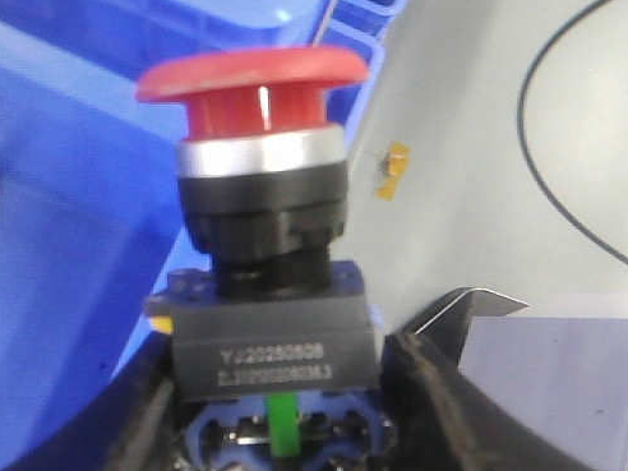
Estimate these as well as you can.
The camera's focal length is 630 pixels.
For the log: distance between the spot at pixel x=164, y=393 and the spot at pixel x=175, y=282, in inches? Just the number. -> 1.0
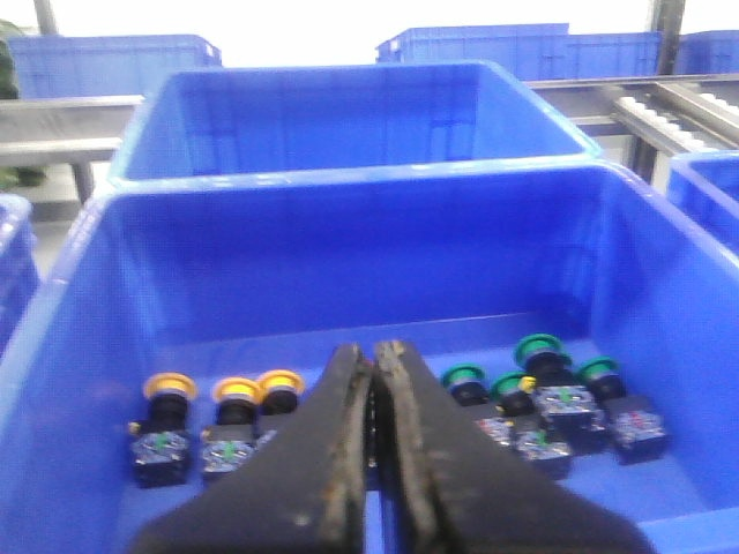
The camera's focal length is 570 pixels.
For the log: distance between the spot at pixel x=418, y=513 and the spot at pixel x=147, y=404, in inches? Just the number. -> 17.7
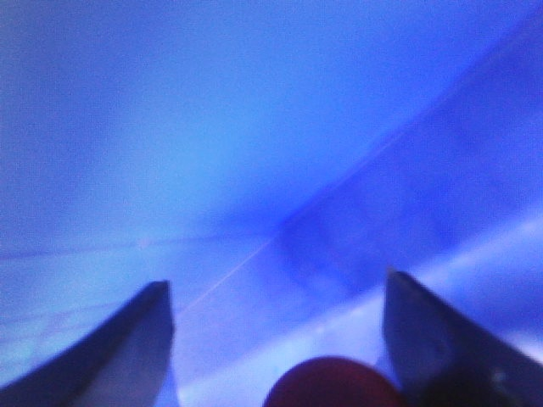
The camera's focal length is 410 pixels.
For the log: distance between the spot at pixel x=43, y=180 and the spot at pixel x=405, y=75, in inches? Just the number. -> 3.7
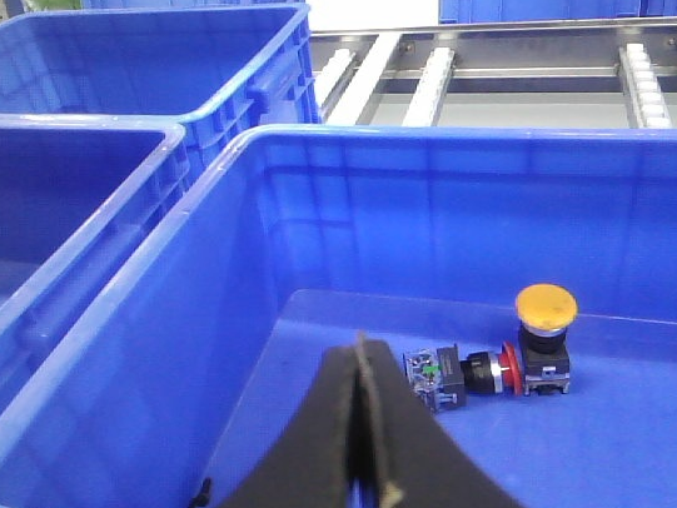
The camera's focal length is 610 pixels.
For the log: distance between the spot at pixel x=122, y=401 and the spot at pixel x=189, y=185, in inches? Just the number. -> 8.3
